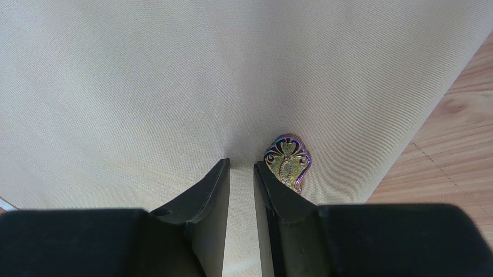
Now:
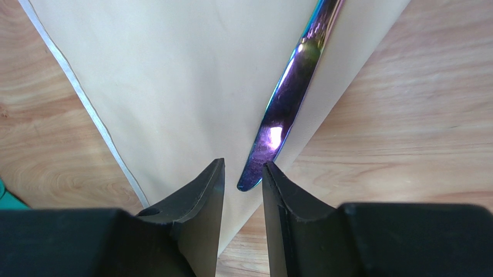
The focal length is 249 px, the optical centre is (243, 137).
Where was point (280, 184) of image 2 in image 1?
on the gripper
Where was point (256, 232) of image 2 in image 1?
out of view
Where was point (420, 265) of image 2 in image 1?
on the gripper
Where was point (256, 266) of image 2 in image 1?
out of view
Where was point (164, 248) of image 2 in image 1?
on the gripper
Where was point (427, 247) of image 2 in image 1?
on the gripper
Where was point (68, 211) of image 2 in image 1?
on the gripper
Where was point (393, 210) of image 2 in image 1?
on the gripper
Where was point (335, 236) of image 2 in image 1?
on the gripper
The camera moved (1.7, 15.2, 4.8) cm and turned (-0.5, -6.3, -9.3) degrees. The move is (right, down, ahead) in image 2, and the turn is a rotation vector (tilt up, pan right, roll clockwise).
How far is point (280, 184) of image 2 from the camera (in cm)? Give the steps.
Same point in image 1: it moves with the camera, so can't triangulate
Depth by eye ≈ 10.1 cm
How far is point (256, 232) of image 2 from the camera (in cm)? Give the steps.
Same point in image 1: out of view, so can't triangulate
Depth by eye ≈ 21.8 cm
